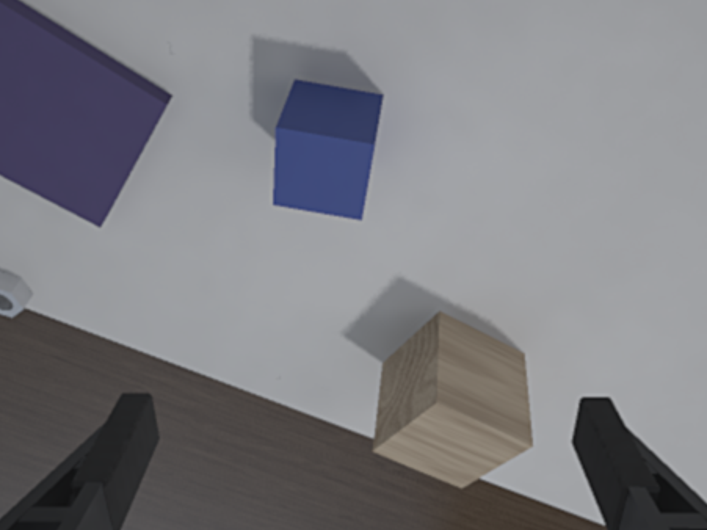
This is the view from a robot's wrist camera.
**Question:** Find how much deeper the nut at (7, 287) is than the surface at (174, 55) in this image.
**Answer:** around 8.4 cm

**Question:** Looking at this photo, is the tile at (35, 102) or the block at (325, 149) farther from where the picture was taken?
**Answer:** the tile

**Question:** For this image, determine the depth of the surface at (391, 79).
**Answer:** around 20.9 cm

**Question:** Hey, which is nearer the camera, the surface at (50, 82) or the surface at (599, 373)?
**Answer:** the surface at (50, 82)

